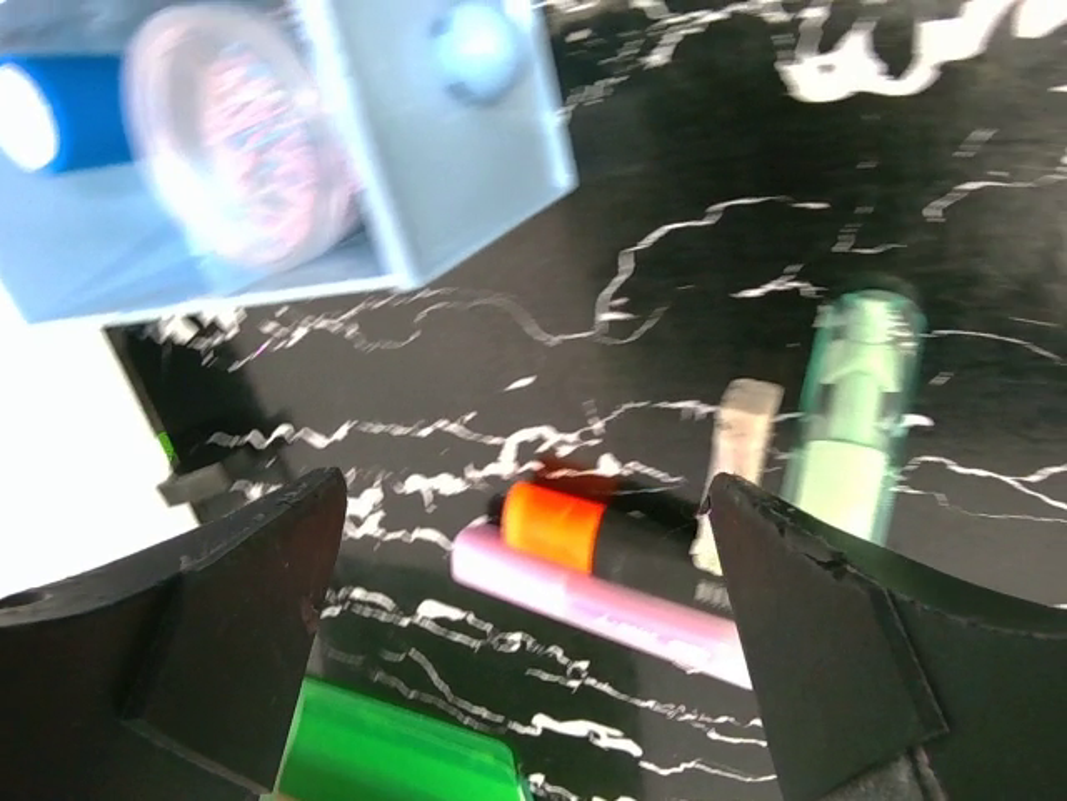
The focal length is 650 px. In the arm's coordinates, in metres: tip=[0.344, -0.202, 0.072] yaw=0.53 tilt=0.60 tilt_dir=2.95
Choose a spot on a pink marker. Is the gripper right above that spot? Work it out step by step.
Pink marker: pixel (697, 641)
Spot straight below the gripper: (622, 387)
Offset right in the picture: about 0.036 m
Offset up in the picture: about -0.078 m
Picture right, in the arm's axes = (cos(yaw), sin(yaw)) = (cos(0.53), sin(0.53)) = (0.863, 0.506)
Picture up, in the arm's axes = (-sin(yaw), cos(yaw)) = (-0.506, 0.863)
Move = offset right * picture right + offset up * picture up = 0.036 * (0.863, 0.506) + (-0.078) * (-0.506, 0.863) = (0.071, -0.049) m
Target = tip + move = (0.344, -0.202) + (0.071, -0.049) = (0.415, -0.251) m
Length of the move = sqrt(0.071^2 + (-0.049)^2) = 0.086 m
Lined up (within 0.02 m)? 0.086 >= 0.02, so no
